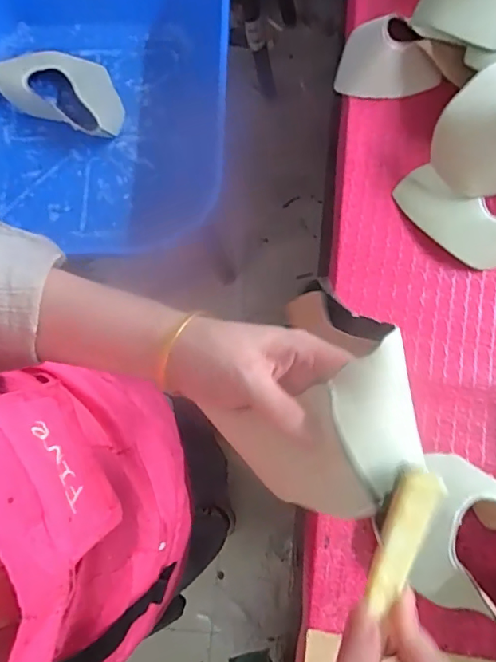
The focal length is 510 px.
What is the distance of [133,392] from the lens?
2.058ft

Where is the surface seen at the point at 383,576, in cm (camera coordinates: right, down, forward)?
(6.3, 11.4, 22.3)

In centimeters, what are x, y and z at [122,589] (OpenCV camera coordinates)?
(-10.4, 21.8, 41.5)

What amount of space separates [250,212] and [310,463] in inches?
51.10

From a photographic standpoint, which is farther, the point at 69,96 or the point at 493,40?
the point at 69,96

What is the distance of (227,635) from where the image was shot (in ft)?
3.869

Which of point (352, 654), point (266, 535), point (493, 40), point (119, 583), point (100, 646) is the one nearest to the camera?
point (352, 654)

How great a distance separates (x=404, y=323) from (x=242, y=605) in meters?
0.944

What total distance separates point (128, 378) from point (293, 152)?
1101mm

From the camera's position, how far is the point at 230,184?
5.063 ft

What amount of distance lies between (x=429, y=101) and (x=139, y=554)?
618mm

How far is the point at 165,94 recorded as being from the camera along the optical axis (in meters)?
0.986

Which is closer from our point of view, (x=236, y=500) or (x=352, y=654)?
(x=352, y=654)

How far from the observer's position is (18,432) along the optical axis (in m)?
0.293

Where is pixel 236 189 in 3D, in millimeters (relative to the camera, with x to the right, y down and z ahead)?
(-26, -407, 1531)

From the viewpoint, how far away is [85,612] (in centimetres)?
37.0

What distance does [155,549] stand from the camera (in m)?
0.484

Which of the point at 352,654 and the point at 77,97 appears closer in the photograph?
the point at 352,654

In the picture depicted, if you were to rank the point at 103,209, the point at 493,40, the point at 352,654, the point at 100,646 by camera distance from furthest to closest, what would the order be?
the point at 103,209
the point at 493,40
the point at 100,646
the point at 352,654

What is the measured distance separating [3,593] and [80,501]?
0.250ft

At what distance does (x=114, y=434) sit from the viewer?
49.8cm

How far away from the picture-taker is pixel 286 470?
10.80 inches

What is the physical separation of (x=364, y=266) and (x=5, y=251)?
39.7cm
